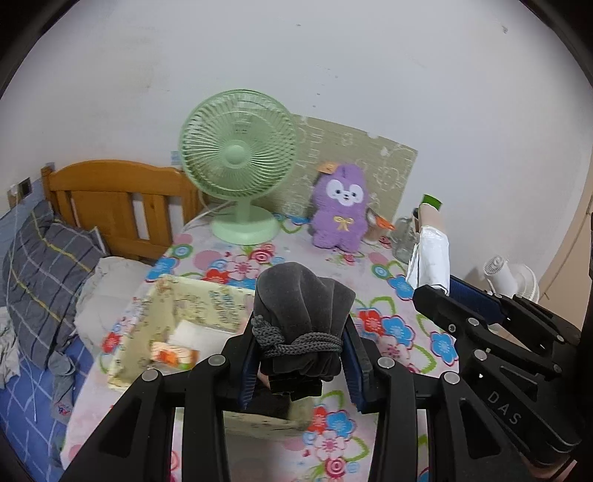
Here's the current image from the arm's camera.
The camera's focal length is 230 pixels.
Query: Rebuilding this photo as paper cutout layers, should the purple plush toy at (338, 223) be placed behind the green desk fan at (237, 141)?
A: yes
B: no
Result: A
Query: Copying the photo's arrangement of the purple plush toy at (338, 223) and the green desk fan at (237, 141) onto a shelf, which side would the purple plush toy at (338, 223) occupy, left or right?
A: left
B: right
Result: B
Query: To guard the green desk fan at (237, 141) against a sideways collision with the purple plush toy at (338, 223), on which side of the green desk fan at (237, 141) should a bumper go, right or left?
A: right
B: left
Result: A
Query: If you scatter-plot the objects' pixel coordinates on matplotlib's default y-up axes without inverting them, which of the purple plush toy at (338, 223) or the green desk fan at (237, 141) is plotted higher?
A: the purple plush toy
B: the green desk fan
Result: A
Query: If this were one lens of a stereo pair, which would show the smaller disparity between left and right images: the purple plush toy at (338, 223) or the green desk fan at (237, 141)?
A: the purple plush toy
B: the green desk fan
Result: A
